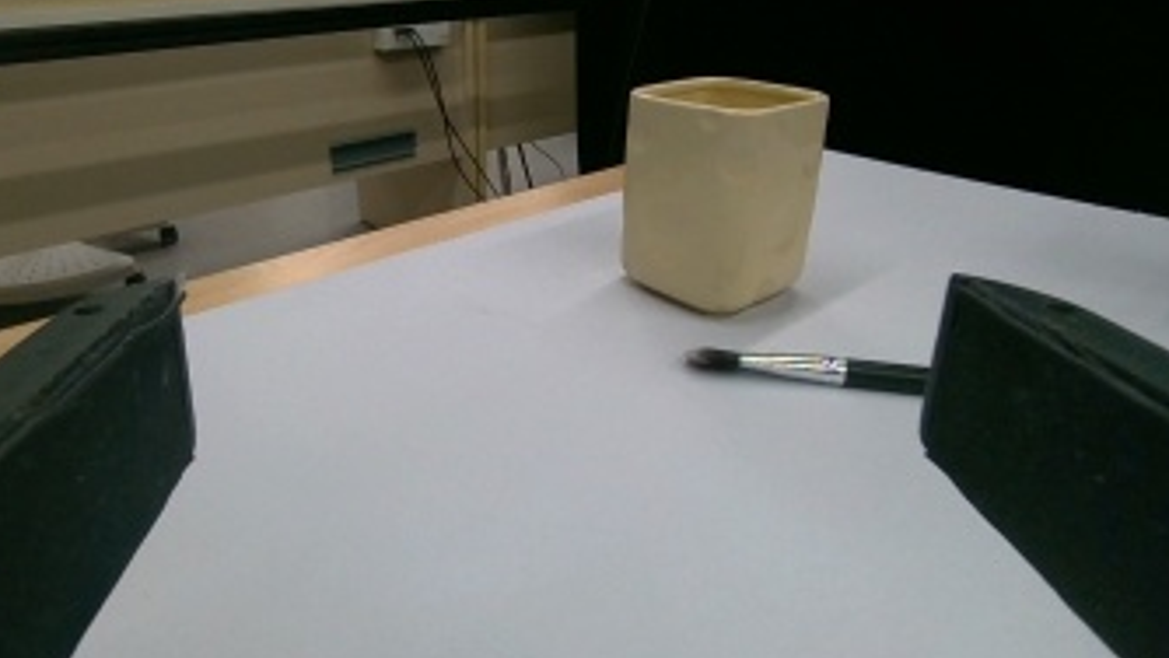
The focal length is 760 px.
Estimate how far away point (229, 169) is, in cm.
148.0
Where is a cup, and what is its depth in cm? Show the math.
Pixel: (722, 131)
Endpoints: (628, 184), (812, 205)
Span in pixels = √((812 − 628)² + (205 − 184)²) = 185 px
True span ≈ 9.6 cm
Depth = focal length × true span ÷ span in pixels = 760 × 9.6 ÷ 185 = 39.4 cm
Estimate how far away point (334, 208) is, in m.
2.44
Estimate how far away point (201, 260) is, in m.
2.06
